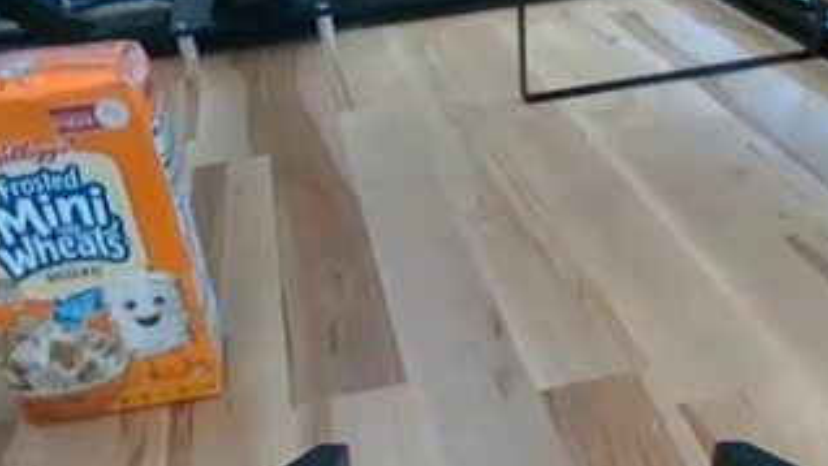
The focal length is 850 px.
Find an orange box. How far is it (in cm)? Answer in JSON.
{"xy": [32, 134], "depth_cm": 25.3}
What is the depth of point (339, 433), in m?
0.30
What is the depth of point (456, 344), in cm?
33.4
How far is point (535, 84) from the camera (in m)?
0.56
